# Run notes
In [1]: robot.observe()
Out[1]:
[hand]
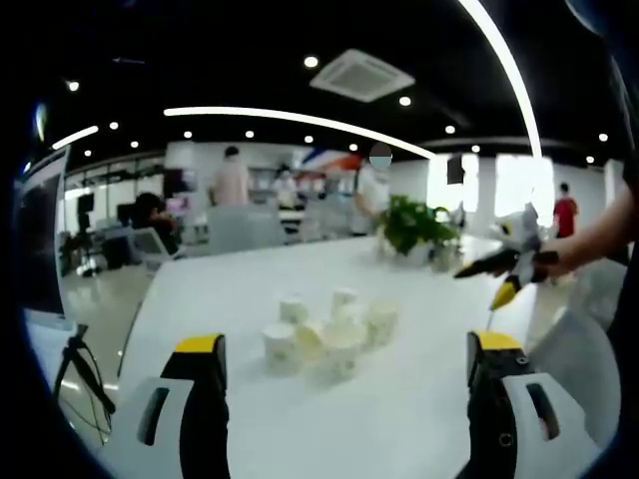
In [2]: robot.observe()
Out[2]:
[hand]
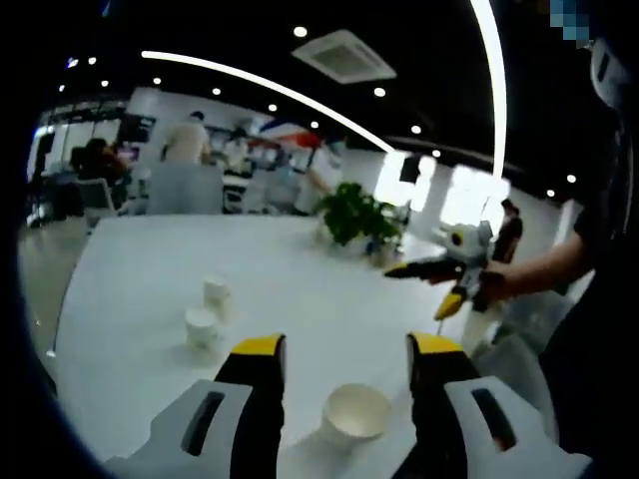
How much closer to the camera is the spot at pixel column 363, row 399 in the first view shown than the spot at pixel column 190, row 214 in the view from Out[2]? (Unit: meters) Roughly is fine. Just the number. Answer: 0.6
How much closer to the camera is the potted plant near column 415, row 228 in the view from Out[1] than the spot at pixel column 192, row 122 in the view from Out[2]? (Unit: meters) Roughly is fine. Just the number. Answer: 0.8
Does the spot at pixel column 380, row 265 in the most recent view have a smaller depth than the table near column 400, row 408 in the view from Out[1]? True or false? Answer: False.
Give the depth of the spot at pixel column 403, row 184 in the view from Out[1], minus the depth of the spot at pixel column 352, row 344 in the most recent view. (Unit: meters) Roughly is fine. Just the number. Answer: 5.5
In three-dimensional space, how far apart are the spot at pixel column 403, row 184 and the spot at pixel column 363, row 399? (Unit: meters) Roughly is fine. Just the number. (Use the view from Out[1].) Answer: 6.3
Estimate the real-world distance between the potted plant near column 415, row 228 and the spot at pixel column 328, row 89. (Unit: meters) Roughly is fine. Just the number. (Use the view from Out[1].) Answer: 2.4
